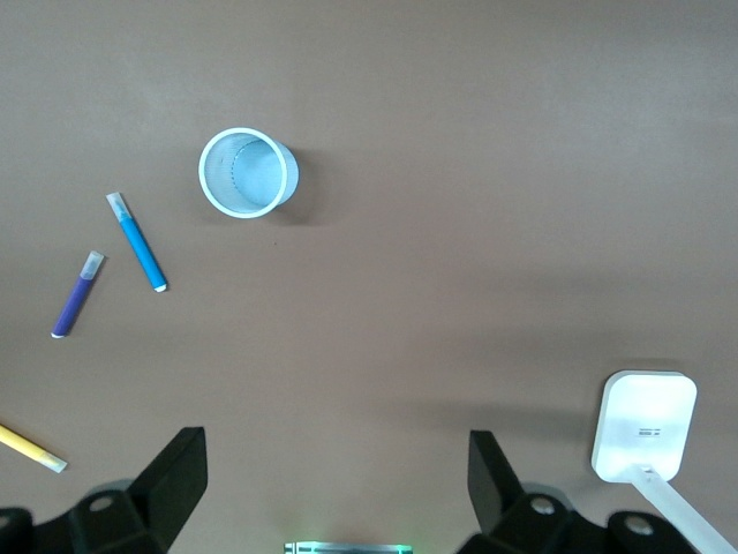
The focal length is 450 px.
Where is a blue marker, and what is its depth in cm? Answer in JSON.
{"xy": [129, 225], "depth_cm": 55.4}
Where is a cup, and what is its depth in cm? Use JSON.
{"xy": [249, 173], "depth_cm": 54.3}
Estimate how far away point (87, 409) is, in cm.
62.3
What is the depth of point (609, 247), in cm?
56.6
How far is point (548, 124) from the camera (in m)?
0.530
